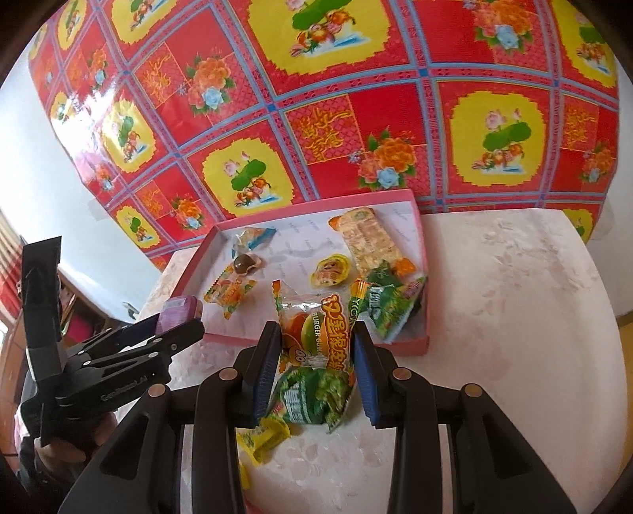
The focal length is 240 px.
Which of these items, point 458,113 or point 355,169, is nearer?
point 458,113

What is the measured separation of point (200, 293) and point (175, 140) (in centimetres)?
20.6

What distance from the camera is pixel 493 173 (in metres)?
0.199

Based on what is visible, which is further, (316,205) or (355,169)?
(316,205)

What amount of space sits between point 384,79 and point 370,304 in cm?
19.2

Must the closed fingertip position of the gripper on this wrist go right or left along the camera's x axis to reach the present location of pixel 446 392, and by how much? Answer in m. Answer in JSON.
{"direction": "right", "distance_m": 0.045}

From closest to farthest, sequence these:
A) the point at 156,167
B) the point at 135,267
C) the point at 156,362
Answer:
the point at 156,362
the point at 156,167
the point at 135,267

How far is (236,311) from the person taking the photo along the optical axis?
254mm

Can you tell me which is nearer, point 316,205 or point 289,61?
point 289,61

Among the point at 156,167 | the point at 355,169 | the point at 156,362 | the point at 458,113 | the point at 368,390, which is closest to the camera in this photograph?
the point at 368,390

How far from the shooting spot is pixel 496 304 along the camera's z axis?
0.159m

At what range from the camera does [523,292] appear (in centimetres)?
15.0

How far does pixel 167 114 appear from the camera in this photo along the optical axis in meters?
0.210

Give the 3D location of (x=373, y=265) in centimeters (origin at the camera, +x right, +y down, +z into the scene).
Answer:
(4.9, 0.0, 21.0)

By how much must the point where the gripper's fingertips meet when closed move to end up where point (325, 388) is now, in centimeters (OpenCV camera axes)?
(0.4, 4.4, 1.5)

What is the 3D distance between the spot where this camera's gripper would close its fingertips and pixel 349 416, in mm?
78

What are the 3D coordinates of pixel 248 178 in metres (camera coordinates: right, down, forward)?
(-0.084, -0.105, 0.277)

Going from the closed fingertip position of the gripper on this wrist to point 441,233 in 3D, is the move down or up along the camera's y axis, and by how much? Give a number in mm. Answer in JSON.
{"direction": "up", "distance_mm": 70}

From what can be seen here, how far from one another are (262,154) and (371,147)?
11.9cm

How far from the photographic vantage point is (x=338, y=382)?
0.143m

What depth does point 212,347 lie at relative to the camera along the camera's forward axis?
23.2 cm

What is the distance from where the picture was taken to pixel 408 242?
0.760ft

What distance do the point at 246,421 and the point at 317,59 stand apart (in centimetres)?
25.1

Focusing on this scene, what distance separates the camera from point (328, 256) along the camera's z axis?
259mm

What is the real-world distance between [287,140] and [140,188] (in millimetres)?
267

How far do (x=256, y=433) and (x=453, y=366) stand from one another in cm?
15.1

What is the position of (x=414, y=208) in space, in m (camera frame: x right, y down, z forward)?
(0.097, -0.057, 0.226)
